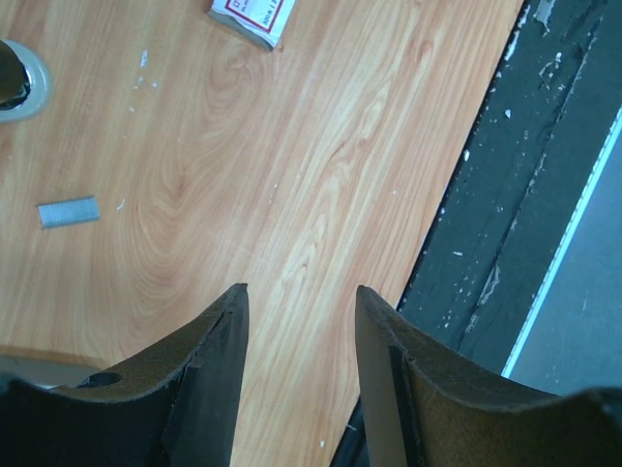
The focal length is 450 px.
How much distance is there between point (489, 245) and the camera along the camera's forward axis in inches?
13.36

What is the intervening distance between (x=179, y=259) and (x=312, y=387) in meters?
0.134

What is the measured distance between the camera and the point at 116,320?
0.260m

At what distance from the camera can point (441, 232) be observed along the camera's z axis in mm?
325

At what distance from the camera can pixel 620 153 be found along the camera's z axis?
365mm

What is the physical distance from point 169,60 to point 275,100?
6.3 centimetres

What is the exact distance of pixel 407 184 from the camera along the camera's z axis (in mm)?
308

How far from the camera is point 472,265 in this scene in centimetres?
33.8

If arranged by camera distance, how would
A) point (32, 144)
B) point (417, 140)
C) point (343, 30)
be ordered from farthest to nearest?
1. point (417, 140)
2. point (343, 30)
3. point (32, 144)

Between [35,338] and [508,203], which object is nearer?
[35,338]

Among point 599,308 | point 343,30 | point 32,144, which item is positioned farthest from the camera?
point 599,308

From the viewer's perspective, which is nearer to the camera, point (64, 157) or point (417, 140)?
point (64, 157)

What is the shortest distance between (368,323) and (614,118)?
34.7cm

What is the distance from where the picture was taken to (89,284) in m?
0.251

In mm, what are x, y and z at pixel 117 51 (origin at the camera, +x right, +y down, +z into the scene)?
(-101, -95, 232)

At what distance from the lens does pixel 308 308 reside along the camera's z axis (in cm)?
30.2

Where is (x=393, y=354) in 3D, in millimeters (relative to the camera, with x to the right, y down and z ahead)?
(17, 24, 89)

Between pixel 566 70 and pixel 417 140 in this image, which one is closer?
pixel 417 140

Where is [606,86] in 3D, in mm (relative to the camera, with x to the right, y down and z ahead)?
(227, -112, 344)

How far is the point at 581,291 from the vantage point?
38.4 cm

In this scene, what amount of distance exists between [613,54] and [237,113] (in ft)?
0.951

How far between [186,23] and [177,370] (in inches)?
8.55

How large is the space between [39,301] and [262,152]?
0.151m
